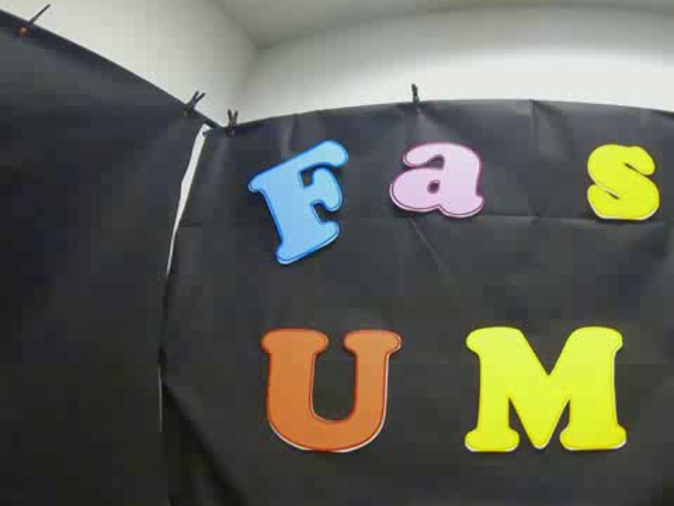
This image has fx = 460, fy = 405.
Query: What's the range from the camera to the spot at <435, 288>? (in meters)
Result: 0.942m, roughly.
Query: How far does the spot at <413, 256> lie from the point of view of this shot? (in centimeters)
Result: It's 98.5cm away.
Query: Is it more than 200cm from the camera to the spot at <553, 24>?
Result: No
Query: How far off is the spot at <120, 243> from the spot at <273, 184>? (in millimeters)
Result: About 425mm apart.
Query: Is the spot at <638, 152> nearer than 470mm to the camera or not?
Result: No
